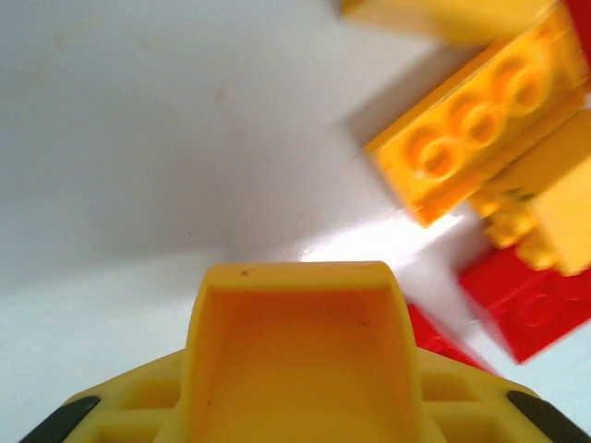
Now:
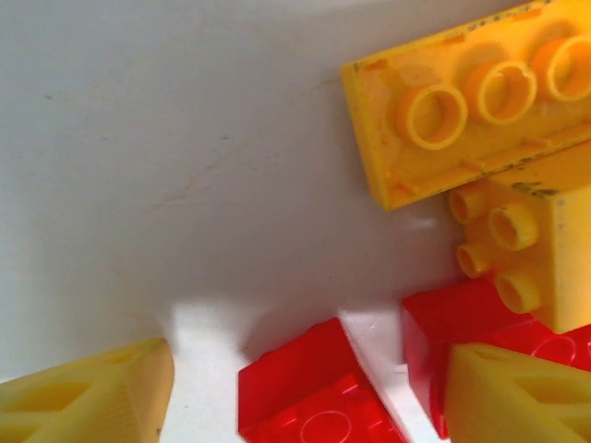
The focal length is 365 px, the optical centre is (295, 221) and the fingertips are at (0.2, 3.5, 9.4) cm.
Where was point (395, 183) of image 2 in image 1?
[426, 210]
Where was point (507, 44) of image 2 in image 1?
[475, 91]
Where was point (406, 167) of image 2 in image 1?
[431, 197]
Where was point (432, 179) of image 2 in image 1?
[450, 197]
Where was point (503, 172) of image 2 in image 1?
[498, 177]
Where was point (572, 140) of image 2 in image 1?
[541, 137]
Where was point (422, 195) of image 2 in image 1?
[447, 211]
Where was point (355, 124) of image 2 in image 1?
[386, 180]
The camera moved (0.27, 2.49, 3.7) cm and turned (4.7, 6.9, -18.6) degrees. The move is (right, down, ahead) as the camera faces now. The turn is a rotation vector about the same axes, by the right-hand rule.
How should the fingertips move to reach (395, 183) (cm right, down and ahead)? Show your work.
Same point in image 1: (426, 210)
Lens distortion: small
With the camera's turn undone = (426, 210) rotated by (-4.7, -6.9, 18.6) degrees = (372, 274)
Parallax in y = 274 − 183 = 91 px
Pixels from centre = 274 − 221 = 53 px
Depth = (focal length × move down − pixels from centre × move ahead) ÷ parallax = (365 × 2.49 − 53 × 3.7) ÷ 91 = (908.85 − 196.1) ÷ 91 = 712.75 ÷ 91 = 7.8 cm
Right of the camera = (x − centre x) × depth ÷ focal length = (395 − 295) × 7.8 ÷ 365 = 2.1 cm
Down from the camera = (y − centre y) × depth ÷ focal length = (183 − 221) × 7.8 ÷ 365 = -0.8 cm
Offset = (right, down, depth) − fingertips = (2.1, -0.8, 7.8) − (0.2, 3.5, 9.4) = (1.9, -4.3, -1.6) cm
Is that point where the fingertips would close? no
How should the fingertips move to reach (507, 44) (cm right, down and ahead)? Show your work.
Same point in image 1: (475, 91)
Lens distortion: small
With the camera's turn undone = (475, 91) rotated by (-4.7, -6.9, 18.6) degrees = (446, 182)
Parallax in y = 182 − 44 = 138 px
Pixels from centre = 182 − 221 = -39 px
Depth = (focal length × move down − pixels from centre × move ahead) ÷ parallax = (365 × 2.49 − (-39) × 3.7) ÷ 138 = (908.85 − (-144.3)) ÷ 138 = 1053.15 ÷ 138 = 7.6 cm
Right of the camera = (x − centre x) × depth ÷ focal length = (507 − 295) × 7.6 ÷ 365 = 4.4 cm
Down from the camera = (y − centre y) × depth ÷ focal length = (44 − 221) × 7.6 ÷ 365 = -3.7 cm
Offset = (right, down, depth) − fingertips = (4.4, -3.7, 7.6) − (0.2, 3.5, 9.4) = (4.2, -7.2, -1.8) cm
Is that point where the fingertips would close? no
